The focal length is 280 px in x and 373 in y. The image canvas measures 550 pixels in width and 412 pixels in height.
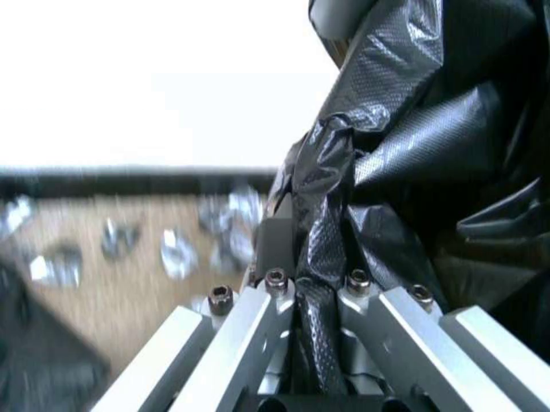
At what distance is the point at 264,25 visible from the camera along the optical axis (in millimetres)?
347

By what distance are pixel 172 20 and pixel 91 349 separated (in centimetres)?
31.1

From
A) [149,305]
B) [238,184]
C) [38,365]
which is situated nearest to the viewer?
[38,365]

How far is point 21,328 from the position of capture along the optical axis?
0.321 m

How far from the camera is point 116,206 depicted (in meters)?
0.464

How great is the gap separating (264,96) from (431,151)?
0.969 ft

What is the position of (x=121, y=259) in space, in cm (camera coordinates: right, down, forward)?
(-23.1, 5.9, 42.0)

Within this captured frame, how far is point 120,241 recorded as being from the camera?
1.426 ft

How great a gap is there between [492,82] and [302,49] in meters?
0.263

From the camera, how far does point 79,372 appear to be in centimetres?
31.6

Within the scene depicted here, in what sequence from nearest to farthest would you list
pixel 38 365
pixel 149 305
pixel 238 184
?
pixel 38 365
pixel 149 305
pixel 238 184

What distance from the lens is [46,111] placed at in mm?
373

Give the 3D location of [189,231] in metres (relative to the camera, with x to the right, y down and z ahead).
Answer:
(-0.141, 0.030, 0.464)

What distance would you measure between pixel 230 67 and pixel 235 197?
0.599ft

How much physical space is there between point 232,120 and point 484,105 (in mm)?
333

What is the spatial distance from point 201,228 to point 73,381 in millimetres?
226

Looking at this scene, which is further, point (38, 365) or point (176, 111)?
point (176, 111)

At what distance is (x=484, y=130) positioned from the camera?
14.2 centimetres

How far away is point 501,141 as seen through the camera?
0.468 ft

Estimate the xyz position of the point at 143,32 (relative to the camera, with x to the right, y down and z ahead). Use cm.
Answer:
(-15.8, -15.8, 33.3)

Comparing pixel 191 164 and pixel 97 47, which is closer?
pixel 97 47

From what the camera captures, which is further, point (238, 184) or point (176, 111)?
point (238, 184)

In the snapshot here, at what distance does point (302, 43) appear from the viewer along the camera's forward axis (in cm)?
36.4
